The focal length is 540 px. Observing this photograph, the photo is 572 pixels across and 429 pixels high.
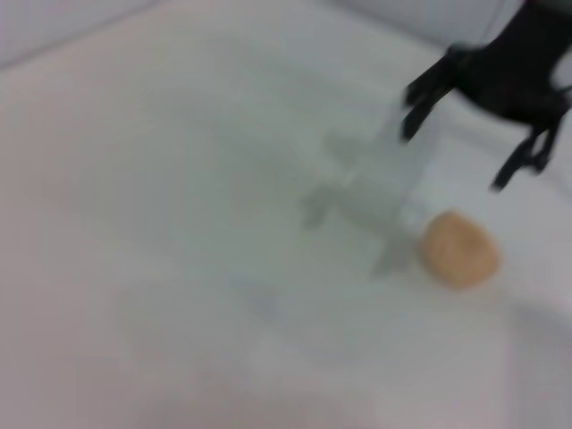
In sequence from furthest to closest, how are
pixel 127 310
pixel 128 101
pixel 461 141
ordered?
pixel 461 141
pixel 128 101
pixel 127 310

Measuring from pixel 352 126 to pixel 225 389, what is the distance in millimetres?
332

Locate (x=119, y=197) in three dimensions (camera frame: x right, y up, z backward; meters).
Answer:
(-0.117, 0.014, -0.397)

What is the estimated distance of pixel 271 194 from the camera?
1.469 feet

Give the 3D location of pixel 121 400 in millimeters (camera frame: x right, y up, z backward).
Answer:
(-84, -98, -291)

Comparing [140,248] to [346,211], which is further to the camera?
[346,211]

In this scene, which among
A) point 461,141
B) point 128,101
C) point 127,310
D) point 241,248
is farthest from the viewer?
point 461,141

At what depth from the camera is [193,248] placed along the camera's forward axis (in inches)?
15.04

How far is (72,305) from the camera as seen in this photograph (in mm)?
324

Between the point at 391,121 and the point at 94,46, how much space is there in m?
0.313

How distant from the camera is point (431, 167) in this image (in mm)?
547

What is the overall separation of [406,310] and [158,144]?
238 millimetres

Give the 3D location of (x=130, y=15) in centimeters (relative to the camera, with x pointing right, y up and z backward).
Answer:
(-16.2, 22.0, -59.9)

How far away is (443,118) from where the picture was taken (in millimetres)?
633

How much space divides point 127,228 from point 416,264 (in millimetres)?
224

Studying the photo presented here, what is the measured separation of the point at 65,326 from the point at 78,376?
0.107 feet

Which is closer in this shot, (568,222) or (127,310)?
(127,310)

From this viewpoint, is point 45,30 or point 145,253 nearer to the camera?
point 145,253

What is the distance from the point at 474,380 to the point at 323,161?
22.7cm

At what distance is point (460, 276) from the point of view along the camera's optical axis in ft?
1.416

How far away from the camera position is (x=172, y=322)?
1.097 ft

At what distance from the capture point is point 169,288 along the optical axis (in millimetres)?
352

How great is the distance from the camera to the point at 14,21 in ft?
1.569
